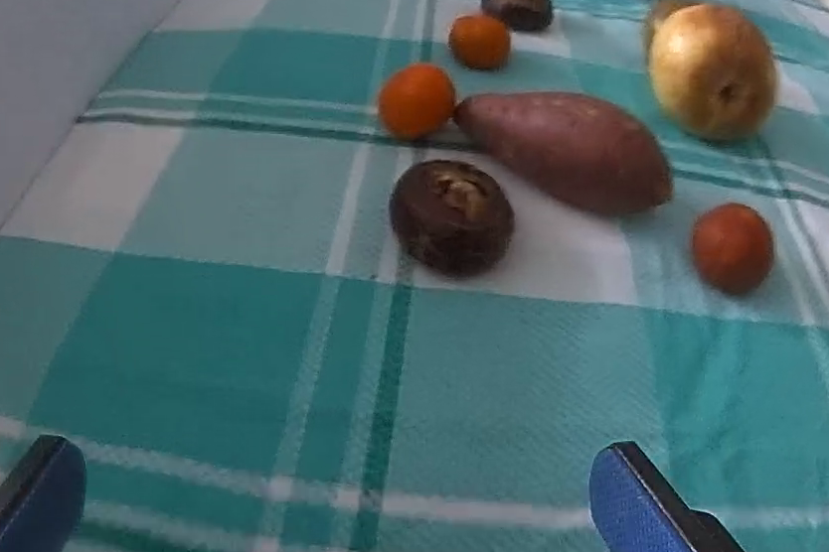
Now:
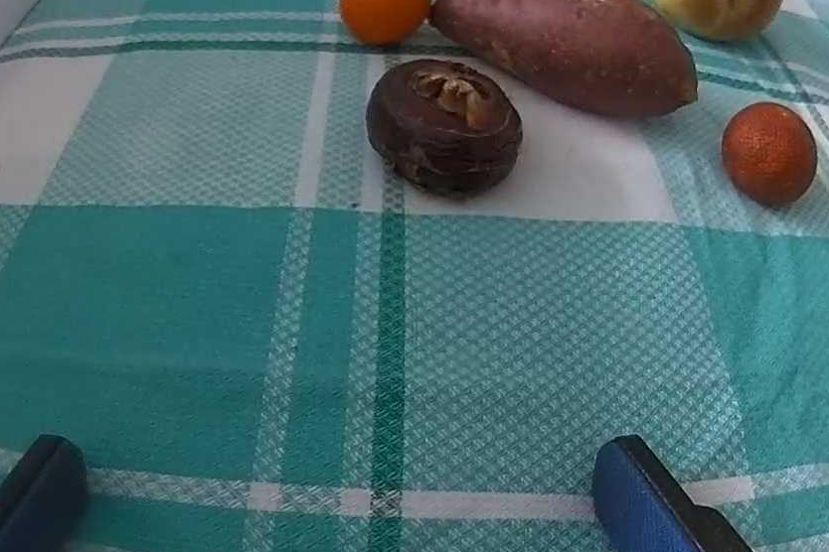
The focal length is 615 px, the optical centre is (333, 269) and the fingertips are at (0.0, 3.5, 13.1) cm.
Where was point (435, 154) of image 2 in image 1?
[439, 241]
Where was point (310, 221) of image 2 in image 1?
[337, 287]
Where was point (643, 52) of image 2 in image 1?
[623, 158]
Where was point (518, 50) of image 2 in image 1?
[521, 151]
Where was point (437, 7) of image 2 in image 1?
[460, 109]
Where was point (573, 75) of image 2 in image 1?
[564, 176]
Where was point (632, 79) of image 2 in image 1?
[613, 182]
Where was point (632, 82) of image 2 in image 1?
[613, 184]
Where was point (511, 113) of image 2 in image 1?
[505, 209]
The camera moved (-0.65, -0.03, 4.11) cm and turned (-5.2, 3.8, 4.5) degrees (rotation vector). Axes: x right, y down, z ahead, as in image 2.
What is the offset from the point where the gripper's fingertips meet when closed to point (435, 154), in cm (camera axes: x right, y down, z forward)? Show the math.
Match in image 1: (439, 241)
Lens distortion: small
Corrected for the turn = (439, 241) rotated by (5.2, -3.8, -4.5) degrees = (393, 179)
Shift in x = 393 - 435 = -42 px
Pixels from centre = 393 - 333 = 60 px
Depth = (focal length * move right - pixels from centre * move ahead) / shift = (615 * (-0.65) - 60 * 4.11) / (-42) = (-399.75 - 246.6) / (-42) = -646.35 / (-42) = 15.4 cm
Right of the camera = (x - centre x) * depth / focal length = (435 - 333) * 15.4 / 615 = 2.6 cm
Down from the camera = (y - centre y) * depth / focal length = (154 - 269) * 15.4 / 615 = -2.9 cm
Offset = (right, down, depth) - fingertips = (2.6, -2.9, 15.4) - (0.0, 3.5, 13.1) = (2.6, -6.4, 2.3) cm
Would closing now pinch that exact spot? no
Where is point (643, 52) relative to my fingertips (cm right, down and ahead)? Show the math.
Match in image 1: (623, 158)
Lens distortion: too large to triangulate
Estimated depth ~ 15.4 cm
Right of the camera ~ 9.0 cm
Down from the camera ~ -6.3 cm
Offset = (right, down, depth) - fingertips = (9.0, -6.3, 15.4) - (0.0, 3.5, 13.1) = (9.0, -9.8, 2.3) cm
Would closing now pinch that exact spot? no
